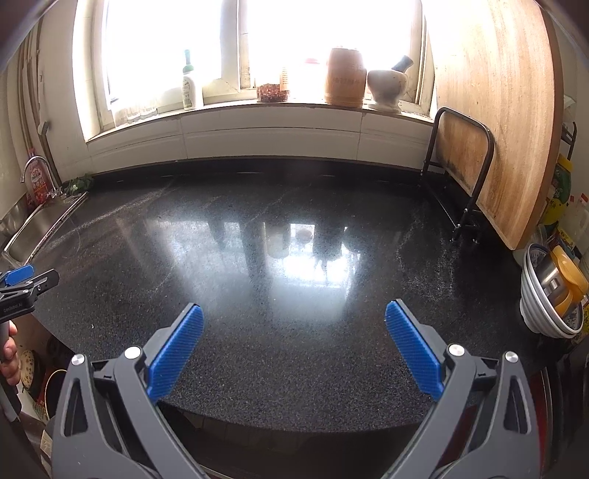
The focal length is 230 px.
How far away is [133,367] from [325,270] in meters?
0.281

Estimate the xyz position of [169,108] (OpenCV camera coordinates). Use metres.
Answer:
(-0.371, -0.390, 0.501)

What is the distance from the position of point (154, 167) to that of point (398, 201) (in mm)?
660

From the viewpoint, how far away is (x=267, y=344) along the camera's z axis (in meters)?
0.234

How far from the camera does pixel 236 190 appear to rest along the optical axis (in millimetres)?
476

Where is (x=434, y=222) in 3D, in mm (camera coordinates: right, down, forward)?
(289, -40, 408)

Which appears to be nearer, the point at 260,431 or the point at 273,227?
the point at 260,431

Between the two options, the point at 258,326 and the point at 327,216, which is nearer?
the point at 258,326

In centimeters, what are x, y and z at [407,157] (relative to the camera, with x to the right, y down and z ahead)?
(27.7, -21.0, 48.8)

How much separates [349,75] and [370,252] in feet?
1.224

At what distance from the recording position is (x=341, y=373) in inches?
8.21

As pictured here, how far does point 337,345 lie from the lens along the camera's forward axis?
9.21 inches

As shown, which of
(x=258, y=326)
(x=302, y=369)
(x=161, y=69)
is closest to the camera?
(x=302, y=369)

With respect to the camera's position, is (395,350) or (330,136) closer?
(395,350)

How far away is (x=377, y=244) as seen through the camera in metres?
0.358

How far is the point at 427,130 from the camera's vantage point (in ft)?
1.419

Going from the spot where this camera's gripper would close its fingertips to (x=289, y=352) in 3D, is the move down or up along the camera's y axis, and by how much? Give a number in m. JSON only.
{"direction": "down", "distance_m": 0.085}

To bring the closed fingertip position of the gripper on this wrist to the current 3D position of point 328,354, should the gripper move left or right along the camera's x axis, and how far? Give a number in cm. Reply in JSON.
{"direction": "right", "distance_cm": 3.5}

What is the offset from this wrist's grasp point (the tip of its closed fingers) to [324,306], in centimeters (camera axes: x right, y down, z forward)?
(3.4, 4.4, 14.4)

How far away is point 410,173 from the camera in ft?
1.651

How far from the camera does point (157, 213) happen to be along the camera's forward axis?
418 mm

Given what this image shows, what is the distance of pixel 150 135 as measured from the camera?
0.487m

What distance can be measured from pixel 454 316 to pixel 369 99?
0.505 meters

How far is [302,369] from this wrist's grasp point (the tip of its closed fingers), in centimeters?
13.0

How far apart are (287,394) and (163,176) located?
0.626 meters

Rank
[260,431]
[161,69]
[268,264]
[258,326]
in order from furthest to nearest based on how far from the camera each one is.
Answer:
[161,69]
[268,264]
[258,326]
[260,431]

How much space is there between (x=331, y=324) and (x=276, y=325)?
6.5 centimetres
